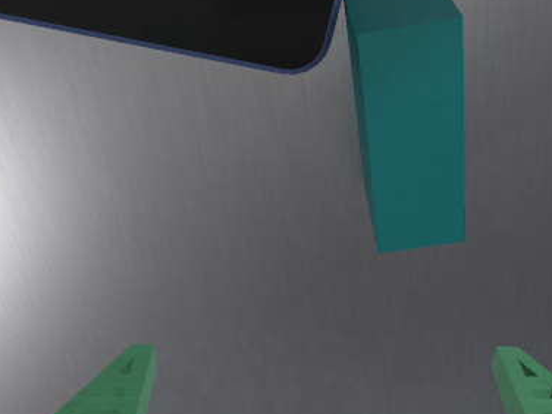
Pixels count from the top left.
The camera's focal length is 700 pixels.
* **true distance the surface at x=395, y=154 to the surface at x=88, y=59:** 0.08 m
* **Euclidean the block @ x=410, y=110–the surface at x=172, y=270:** 0.10 m
* **the block @ x=410, y=110 depth value:** 0.15 m
* **depth order the surface at x=471, y=66 vs the surface at x=119, y=313 - farther:** The surface at x=119, y=313
* **the surface at x=153, y=204 z-depth:** 0.20 m
* **depth at the surface at x=88, y=59:** 0.18 m
